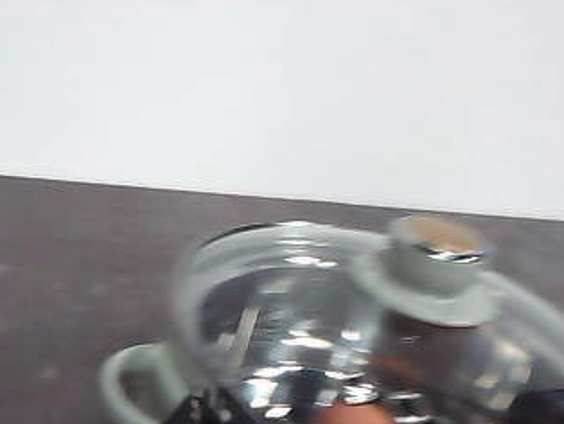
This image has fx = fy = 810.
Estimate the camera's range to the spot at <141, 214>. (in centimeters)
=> 78.5
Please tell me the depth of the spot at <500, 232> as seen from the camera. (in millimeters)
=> 967
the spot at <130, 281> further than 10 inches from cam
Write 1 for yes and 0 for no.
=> 1
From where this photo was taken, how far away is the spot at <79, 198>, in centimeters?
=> 78.4
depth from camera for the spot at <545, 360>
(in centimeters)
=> 45.8
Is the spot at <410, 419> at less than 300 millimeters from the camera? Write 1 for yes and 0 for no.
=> 0
